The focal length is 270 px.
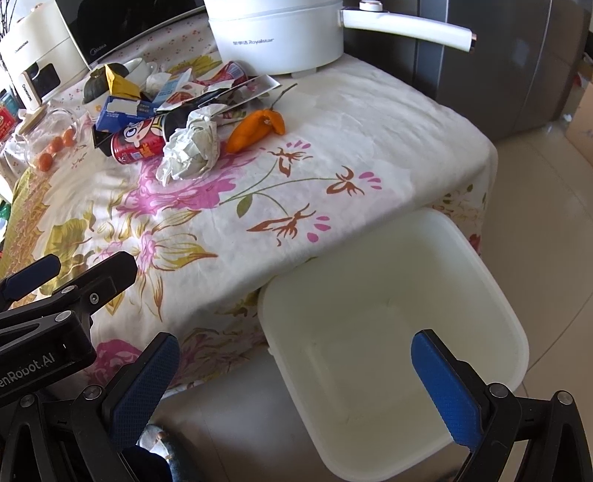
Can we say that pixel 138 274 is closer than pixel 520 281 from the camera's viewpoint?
Yes

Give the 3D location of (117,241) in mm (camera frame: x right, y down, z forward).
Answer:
(-201, -8, 263)

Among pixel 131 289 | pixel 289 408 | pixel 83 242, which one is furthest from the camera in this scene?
pixel 289 408

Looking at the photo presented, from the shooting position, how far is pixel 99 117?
0.26 meters

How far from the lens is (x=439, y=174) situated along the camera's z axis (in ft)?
0.78

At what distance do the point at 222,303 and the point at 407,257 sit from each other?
25.2cm

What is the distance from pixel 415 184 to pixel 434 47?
34.6 cm

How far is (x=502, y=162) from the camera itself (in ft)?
2.05

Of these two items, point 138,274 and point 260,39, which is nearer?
point 138,274

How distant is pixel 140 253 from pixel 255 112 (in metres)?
0.19

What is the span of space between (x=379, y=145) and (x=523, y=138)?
0.86m

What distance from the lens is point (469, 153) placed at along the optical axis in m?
0.25

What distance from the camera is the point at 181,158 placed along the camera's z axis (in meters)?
0.25

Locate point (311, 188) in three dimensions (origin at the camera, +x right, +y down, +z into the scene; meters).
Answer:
(0.013, -0.054, 0.243)

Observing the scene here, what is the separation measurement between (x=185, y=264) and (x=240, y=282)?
5.4 centimetres

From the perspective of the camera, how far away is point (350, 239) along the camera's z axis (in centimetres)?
22.0

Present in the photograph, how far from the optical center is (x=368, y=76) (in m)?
0.35

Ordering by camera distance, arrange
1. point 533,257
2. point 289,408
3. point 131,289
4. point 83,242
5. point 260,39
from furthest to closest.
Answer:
point 533,257, point 289,408, point 260,39, point 83,242, point 131,289

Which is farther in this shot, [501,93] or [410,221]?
[501,93]

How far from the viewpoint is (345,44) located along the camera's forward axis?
1.943 ft

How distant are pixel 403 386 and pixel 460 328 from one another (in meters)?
0.17

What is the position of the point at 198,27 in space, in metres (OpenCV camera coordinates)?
(-0.225, -0.501, 0.444)

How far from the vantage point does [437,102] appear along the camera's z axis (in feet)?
1.42
